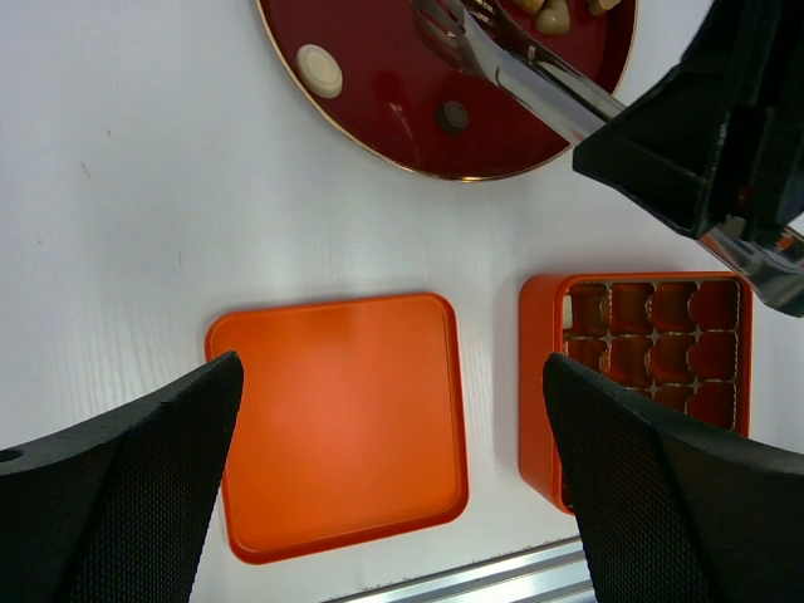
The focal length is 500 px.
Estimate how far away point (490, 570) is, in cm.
41.7
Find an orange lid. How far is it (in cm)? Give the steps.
Location: (347, 455)
Opposite edges: (327, 304), (353, 543)
Size in pixels = sqrt((353 - 327)^2 + (543 - 304)^2) = 240 px
True size ≈ 18.6 cm
Distance from the camera = focal length * true size / size in pixels = 500 * 18.6 / 240 = 38.8 cm
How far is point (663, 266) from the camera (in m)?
0.44
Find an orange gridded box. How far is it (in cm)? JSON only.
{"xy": [666, 333], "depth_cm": 39.3}
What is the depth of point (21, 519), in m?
0.06
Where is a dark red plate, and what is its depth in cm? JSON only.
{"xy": [397, 84], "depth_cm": 36.7}
